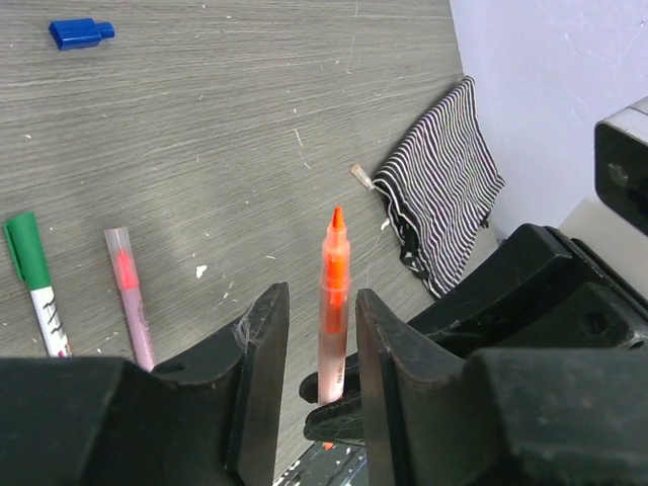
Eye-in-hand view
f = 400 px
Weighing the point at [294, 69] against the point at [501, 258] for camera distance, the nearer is the point at [501, 258].
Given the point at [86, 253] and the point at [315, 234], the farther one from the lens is the point at [315, 234].
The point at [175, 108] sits 28.2cm from the camera.
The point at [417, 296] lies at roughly 49.3cm from the camera.
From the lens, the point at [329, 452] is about 37.7cm away.
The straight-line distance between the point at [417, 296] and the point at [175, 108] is 34.6cm.
